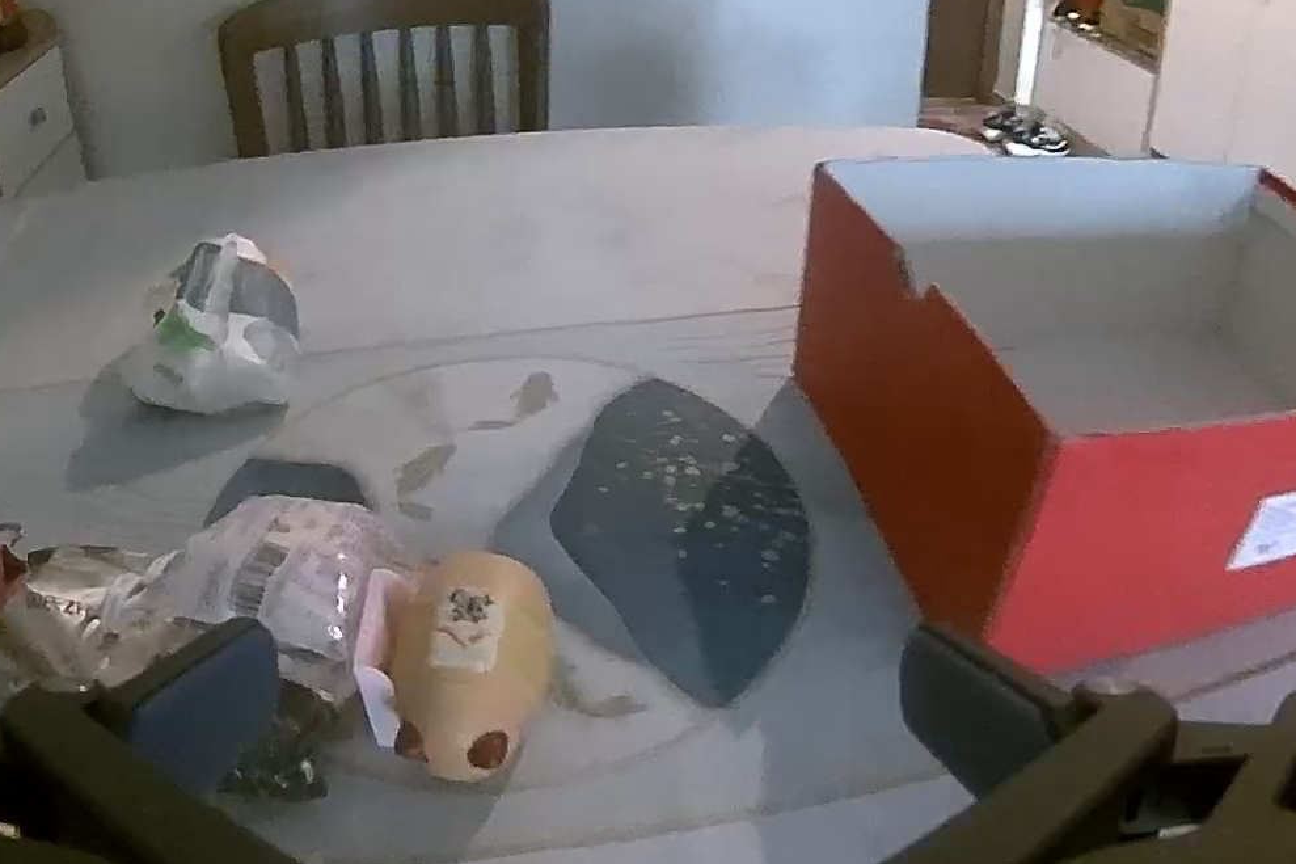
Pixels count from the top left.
Can I get the width of the tan capybara toy? Measure in millimetres. Return JSON.
Answer:
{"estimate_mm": 46}
Depth estimate for the cardboard box at pixel (1069, 501), please. Measure in millimetres. Return JSON.
Answer:
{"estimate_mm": 256}
